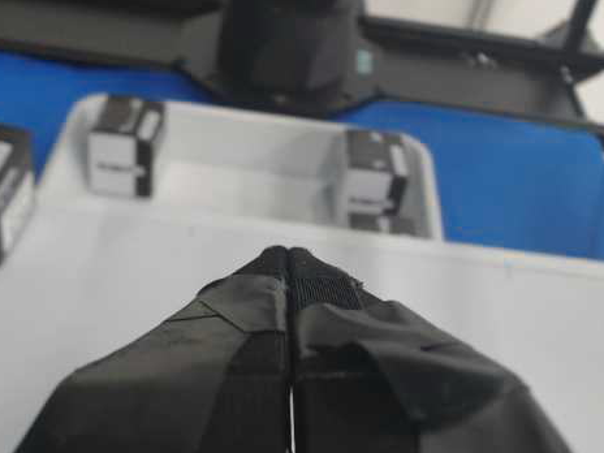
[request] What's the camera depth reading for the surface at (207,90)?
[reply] 0.726m
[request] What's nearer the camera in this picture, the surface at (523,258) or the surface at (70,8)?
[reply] The surface at (523,258)
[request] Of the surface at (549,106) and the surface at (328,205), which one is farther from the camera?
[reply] The surface at (549,106)
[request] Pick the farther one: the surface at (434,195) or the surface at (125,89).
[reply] The surface at (125,89)
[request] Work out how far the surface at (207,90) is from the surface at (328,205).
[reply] 0.164m
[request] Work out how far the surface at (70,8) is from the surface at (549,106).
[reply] 0.480m
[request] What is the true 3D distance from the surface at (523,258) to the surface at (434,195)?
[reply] 0.119m
